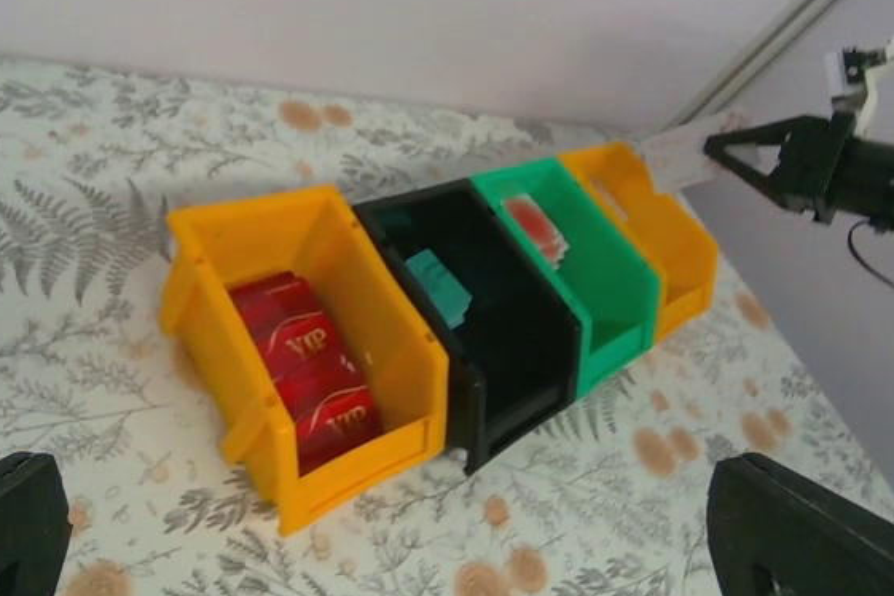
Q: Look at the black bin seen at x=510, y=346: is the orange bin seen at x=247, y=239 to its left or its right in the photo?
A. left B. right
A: A
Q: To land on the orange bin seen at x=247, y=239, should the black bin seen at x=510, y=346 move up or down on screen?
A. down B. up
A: B
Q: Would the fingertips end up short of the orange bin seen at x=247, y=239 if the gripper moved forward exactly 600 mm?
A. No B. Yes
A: A
